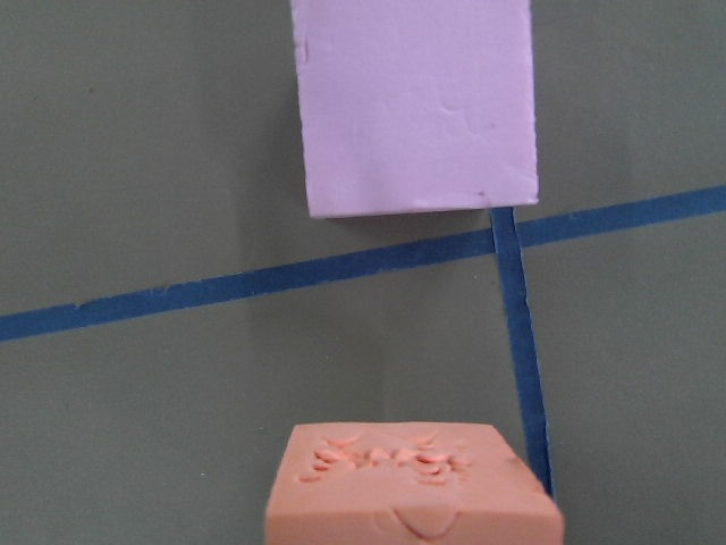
Is the separation between point 10,22 and the camera under 4 inches? Yes or no?
Answer:
No.
From the camera's point of view, is point 354,496 more than 9 inches away? Yes or no?
Answer:
No.
quick q: point 337,408 under 14 inches from the cam? Yes or no?
Answer:
Yes.
Can you tell how much farther the camera is from point 663,269 than from point 461,33 (inches)? Roughly is fine. Tell me briefly.
Answer:
From the camera, point 663,269 is more distant than point 461,33 by 3 inches.
Estimate how far from the lens point 203,305 is. (Unit: inches) Roughly is fine. Tell me briefly.
Answer:
From where the picture was taken, point 203,305 is about 8 inches away.
